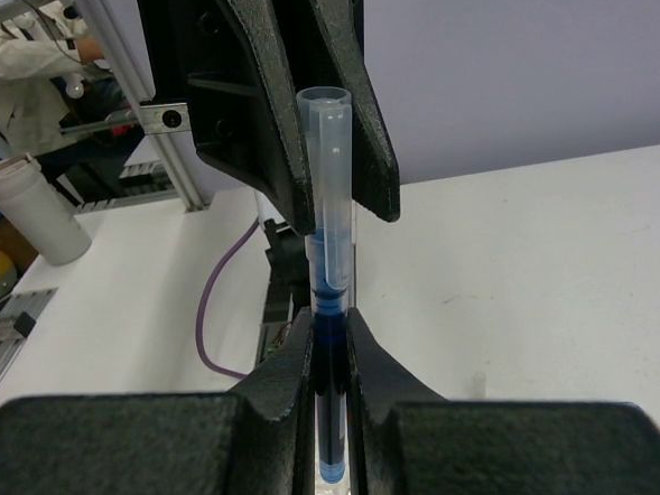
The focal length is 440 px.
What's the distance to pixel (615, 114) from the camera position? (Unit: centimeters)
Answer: 69.5 cm
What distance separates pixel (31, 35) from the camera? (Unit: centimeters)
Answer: 117.3 cm
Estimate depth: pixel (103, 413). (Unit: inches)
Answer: 1.3 in
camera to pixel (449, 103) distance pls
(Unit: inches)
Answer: 27.3 in
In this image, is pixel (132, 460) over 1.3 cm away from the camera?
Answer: yep
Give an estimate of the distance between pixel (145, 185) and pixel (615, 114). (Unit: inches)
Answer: 40.0 in
